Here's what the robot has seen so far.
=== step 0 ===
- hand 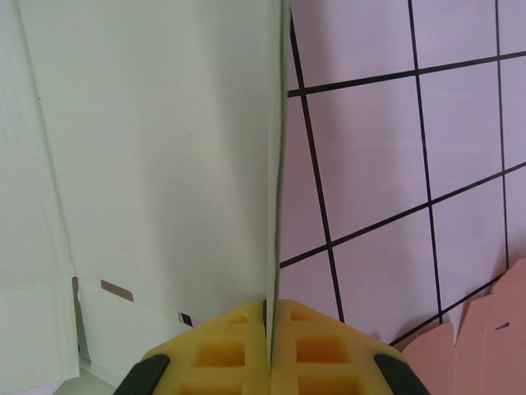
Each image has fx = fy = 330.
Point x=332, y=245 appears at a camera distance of 22 centimeters.
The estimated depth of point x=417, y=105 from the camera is 24 centimeters.
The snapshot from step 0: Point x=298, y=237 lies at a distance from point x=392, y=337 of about 12 centimeters.
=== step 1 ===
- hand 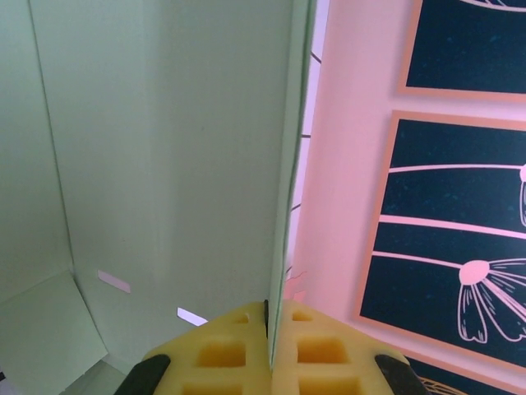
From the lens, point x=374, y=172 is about 47 centimeters away.
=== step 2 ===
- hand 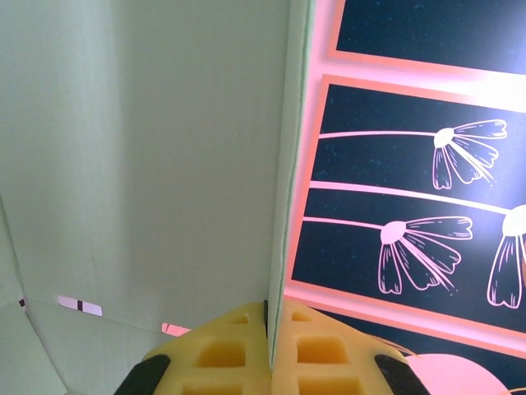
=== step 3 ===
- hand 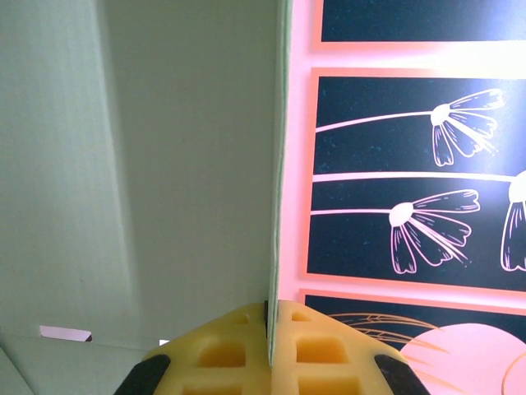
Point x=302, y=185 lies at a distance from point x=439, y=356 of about 39 centimeters.
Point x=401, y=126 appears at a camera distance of 45 centimeters.
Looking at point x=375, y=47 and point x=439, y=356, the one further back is point x=439, y=356.
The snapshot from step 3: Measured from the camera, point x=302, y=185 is 49 centimeters away.
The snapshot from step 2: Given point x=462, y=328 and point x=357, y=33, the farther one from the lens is point x=462, y=328.
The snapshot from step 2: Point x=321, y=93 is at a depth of 45 centimeters.
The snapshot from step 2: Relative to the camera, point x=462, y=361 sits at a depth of 52 centimeters.
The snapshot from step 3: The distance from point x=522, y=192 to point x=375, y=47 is 29 centimeters.
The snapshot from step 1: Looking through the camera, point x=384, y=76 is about 45 centimeters away.
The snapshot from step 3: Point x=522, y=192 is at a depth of 45 centimeters.
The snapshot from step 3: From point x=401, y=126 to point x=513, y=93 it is 14 centimeters.
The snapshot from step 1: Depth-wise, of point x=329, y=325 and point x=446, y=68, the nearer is point x=329, y=325.
